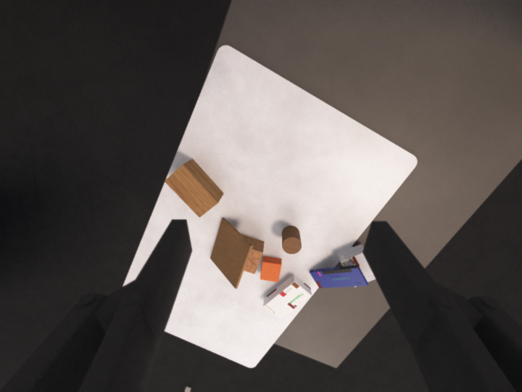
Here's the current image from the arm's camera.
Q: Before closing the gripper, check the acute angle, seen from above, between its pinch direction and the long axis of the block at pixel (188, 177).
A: ~50°.
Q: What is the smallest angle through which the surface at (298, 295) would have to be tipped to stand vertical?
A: ~90°.
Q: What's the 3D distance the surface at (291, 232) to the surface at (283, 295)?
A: ~142 mm.
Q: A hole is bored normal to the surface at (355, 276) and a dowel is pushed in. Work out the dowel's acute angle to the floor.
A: ~66°.
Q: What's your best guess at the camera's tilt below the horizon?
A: ~69°.
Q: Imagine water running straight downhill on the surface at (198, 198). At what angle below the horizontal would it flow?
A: ~0°.
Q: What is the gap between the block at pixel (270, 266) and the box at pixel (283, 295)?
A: ~19 mm.
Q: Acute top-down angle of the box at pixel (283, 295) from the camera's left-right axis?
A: ~48°.
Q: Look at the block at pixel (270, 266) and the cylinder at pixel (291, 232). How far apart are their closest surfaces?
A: ~41 mm.
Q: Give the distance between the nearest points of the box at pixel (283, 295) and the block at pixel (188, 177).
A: ~213 mm.
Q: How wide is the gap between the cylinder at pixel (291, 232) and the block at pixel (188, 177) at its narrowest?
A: ~127 mm.
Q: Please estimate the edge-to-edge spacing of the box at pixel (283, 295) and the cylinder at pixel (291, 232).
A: ~75 mm.
